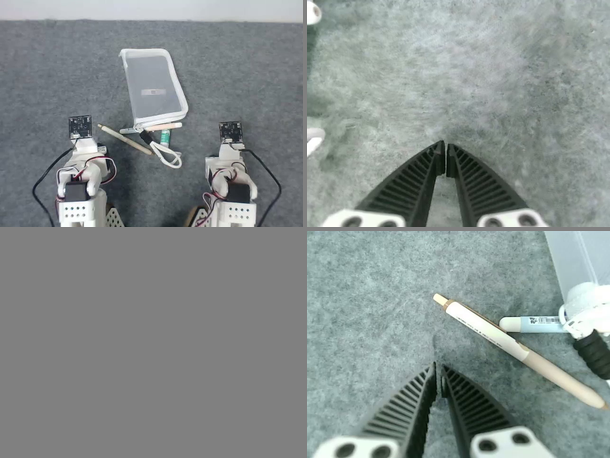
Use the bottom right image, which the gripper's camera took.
deeper object, the white-and-blue stick located at 534,323 vs point 488,254:
point 488,254
the beige pen located at 515,349 camera range (metres):
0.17
camera depth of point 320,299 (metres):
0.18
point 492,369 distance from lens (metres):
0.17
